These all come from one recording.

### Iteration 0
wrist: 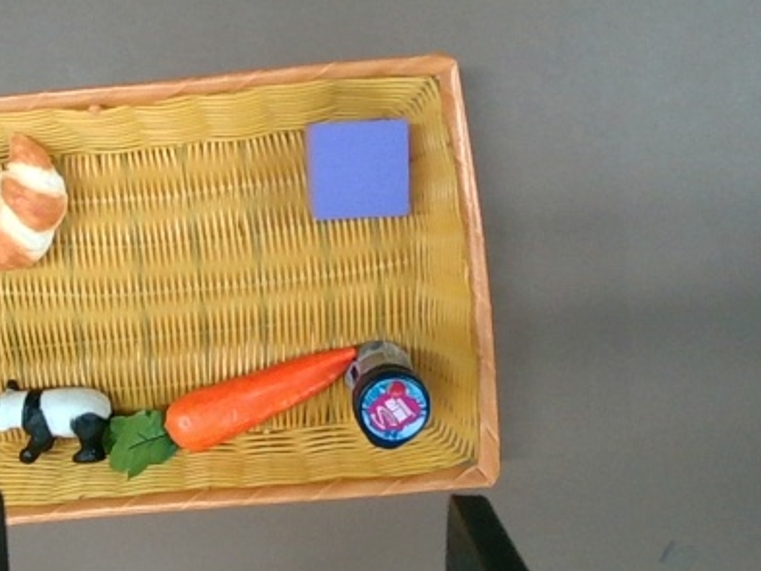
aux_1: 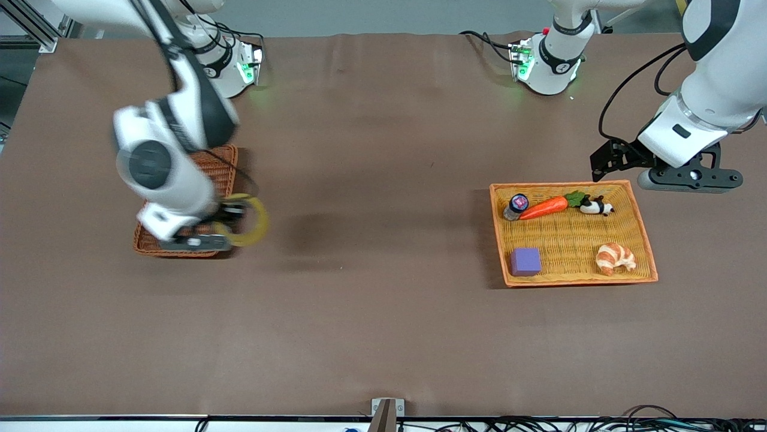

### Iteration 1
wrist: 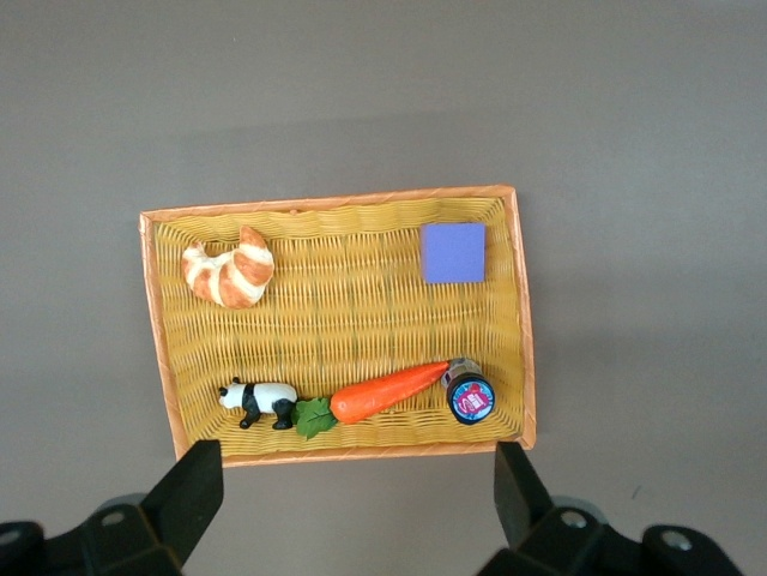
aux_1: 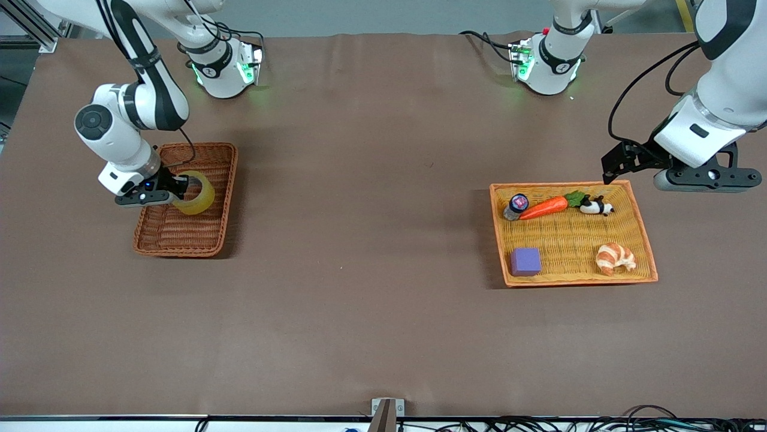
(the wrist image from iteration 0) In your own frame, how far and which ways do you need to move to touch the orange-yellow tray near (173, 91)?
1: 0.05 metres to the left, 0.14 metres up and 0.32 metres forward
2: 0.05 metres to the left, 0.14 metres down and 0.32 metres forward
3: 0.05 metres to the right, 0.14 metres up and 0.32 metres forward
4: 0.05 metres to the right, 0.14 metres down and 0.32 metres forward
1
